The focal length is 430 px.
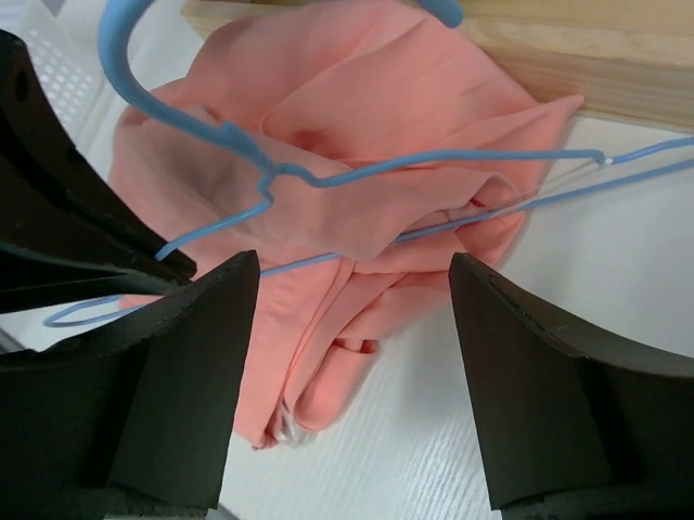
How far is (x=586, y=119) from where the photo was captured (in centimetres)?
25.3

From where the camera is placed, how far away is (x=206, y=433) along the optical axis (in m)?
0.11

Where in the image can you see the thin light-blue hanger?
[358,173]

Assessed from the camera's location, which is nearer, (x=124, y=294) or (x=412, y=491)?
(x=124, y=294)

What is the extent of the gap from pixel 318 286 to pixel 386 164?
3.36 inches

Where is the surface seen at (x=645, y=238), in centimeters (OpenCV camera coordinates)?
(17.3, 0.4, 23.6)

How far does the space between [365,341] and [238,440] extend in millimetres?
113

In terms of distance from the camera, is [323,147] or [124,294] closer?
[124,294]

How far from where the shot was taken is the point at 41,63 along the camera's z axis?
0.45 m

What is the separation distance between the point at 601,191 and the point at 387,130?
0.456 ft

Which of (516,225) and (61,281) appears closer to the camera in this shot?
(61,281)

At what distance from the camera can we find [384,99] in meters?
0.27

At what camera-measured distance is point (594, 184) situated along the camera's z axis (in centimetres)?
25.8

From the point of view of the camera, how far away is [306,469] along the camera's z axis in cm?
25.5

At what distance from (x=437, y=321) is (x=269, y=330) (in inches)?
4.17

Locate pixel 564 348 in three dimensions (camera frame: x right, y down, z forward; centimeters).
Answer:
(4.2, 2.2, 7.8)

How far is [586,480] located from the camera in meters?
0.07

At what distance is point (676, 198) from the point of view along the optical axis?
0.782 feet
